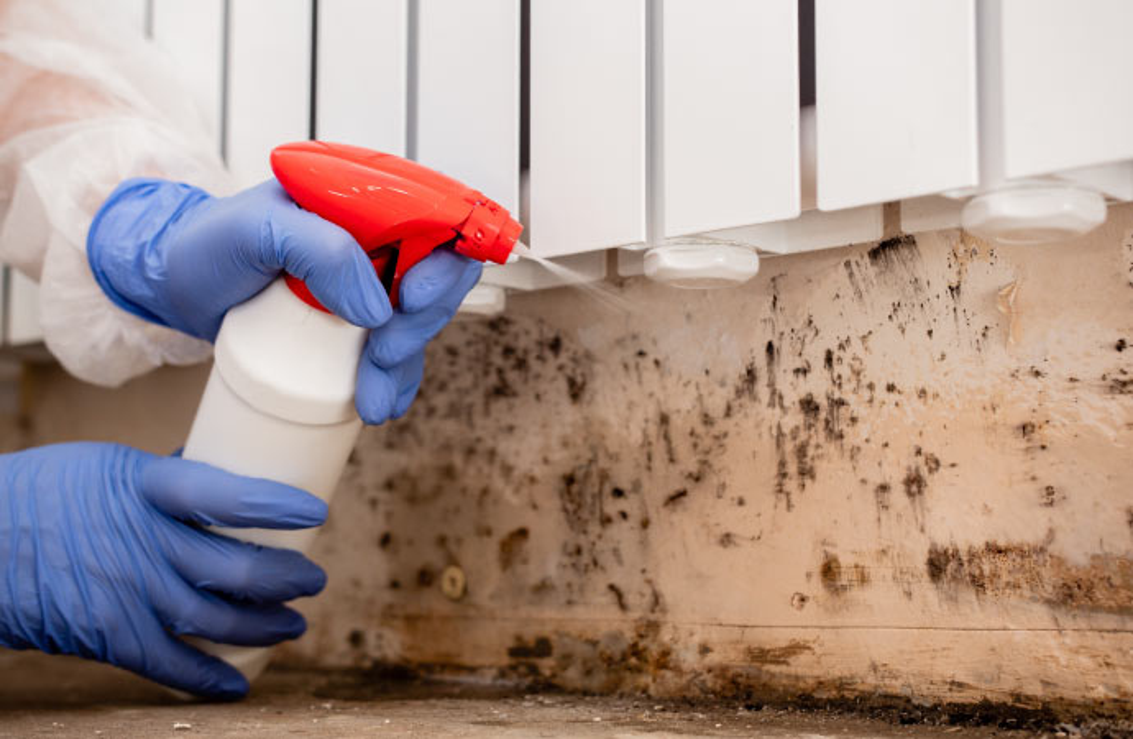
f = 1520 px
**Question:** Now find how far the blue latex glove at <252, 252> is from the white plastic bottle at <279, 414>. No need to be exact.
**Answer:** 7 centimetres.

**Question:** How much farther away does point <84, 43> sit than the white plastic bottle at <279, 414>? No need to be exact.
**Answer:** 12 centimetres.

**Question:** which one closer to camera, the blue latex glove at <252, 252> or point <192, 45>?
**Answer:** The blue latex glove at <252, 252>.

**Question:** Depth reading at the red spray nozzle at <393, 207>? No need to be exact.
**Answer:** 59 centimetres.

**Question:** What's the as-the-crow-flies distance from point <84, 43> to the red spray nozzle at <393, 207>? No need to be exact.
**Answer:** 25 centimetres.

**Question:** What's the camera depth reading for the spray bottle at <317, 348>? No need to be exact.
**Answer:** 61 centimetres.

